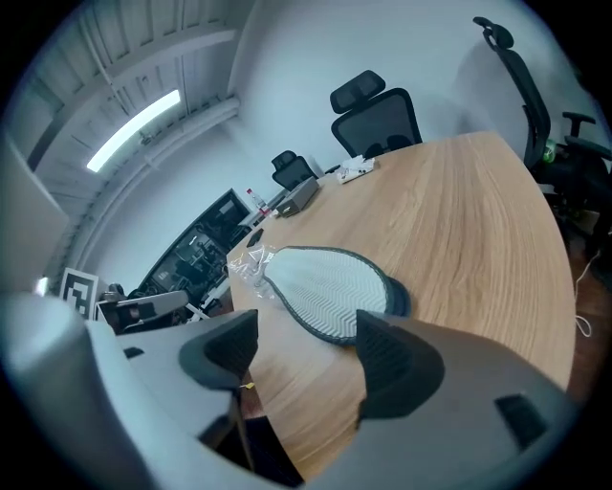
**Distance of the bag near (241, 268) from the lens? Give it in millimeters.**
532mm

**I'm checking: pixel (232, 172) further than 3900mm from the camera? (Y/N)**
N

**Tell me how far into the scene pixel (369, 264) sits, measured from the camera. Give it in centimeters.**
15.3cm

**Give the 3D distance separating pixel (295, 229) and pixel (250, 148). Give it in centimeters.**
285.7cm

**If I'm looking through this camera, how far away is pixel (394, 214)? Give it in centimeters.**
23.5cm

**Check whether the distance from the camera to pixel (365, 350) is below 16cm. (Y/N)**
Y

